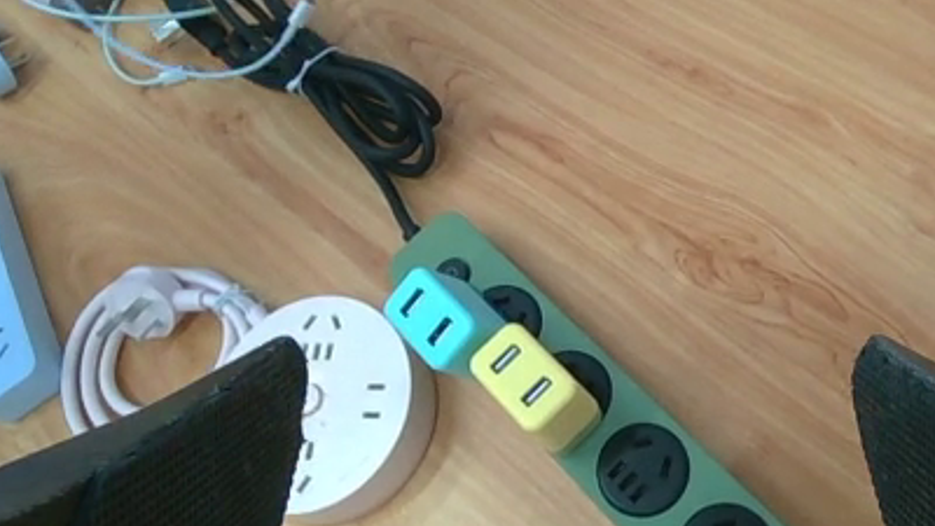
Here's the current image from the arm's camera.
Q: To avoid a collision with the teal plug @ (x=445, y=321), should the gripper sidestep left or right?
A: right
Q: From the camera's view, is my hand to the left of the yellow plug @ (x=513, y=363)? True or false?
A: false
